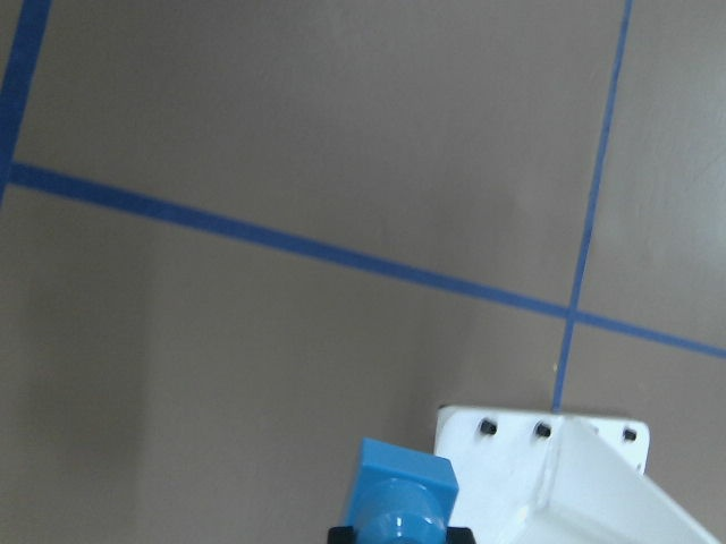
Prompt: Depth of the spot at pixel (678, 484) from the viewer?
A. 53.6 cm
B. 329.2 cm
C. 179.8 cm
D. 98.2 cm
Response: A. 53.6 cm

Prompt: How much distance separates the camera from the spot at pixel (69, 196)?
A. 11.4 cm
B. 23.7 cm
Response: B. 23.7 cm

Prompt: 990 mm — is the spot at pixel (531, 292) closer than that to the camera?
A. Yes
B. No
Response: A. Yes

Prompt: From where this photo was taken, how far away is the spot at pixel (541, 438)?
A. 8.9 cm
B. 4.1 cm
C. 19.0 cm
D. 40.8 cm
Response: D. 40.8 cm

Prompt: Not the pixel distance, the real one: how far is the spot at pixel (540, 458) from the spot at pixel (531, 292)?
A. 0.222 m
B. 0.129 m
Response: B. 0.129 m

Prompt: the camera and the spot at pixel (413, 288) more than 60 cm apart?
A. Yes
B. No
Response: B. No

